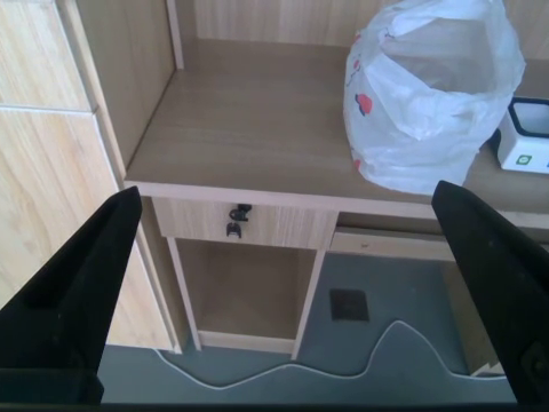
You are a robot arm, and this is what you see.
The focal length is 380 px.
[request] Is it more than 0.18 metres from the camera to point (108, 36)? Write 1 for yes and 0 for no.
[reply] 1
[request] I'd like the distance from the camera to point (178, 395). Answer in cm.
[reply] The camera is 95.7 centimetres from point (178, 395).
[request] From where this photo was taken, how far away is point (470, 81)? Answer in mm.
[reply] Estimated at 604 millimetres.
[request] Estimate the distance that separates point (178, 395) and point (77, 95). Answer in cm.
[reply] Around 81.7 centimetres.
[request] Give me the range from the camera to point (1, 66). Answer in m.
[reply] Its depth is about 0.409 metres.
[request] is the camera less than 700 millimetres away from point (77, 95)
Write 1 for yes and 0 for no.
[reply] 1
